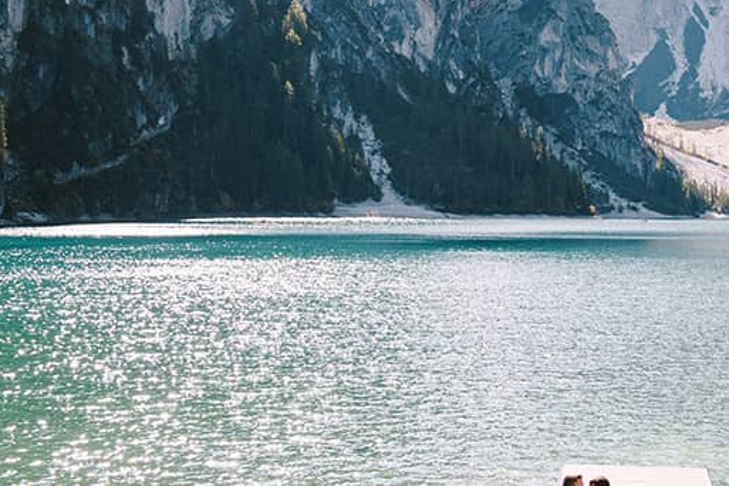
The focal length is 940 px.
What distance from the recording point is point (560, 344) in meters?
63.6

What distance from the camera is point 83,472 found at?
36193mm

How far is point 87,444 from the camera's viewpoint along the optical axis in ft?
132

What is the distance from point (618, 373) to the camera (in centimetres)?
5356

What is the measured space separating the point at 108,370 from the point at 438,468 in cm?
2667

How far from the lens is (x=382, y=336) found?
224 ft

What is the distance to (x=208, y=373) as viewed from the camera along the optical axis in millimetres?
55147

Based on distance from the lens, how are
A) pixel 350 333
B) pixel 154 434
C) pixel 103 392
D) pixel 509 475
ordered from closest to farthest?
pixel 509 475 → pixel 154 434 → pixel 103 392 → pixel 350 333

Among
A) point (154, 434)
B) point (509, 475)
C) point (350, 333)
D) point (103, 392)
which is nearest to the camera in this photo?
point (509, 475)

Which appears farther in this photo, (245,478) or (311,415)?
(311,415)

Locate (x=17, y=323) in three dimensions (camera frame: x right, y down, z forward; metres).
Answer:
(-23.78, 5.75, 73.09)

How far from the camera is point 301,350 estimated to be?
6250 cm

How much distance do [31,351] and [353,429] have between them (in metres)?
28.1

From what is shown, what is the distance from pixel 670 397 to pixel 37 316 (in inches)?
1939

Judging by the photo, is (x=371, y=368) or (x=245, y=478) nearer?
(x=245, y=478)

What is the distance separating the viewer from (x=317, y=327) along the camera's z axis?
72.1m

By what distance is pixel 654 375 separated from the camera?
172 feet

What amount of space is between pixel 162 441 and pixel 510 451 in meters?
14.1

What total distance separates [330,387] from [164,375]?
31.5ft

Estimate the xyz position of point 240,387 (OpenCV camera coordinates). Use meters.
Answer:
(-6.11, 7.56, 51.45)

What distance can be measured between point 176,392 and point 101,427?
7.32 metres

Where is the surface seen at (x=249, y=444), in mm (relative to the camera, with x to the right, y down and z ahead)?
(-4385, 8128, 39675)

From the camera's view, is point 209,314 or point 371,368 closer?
point 371,368
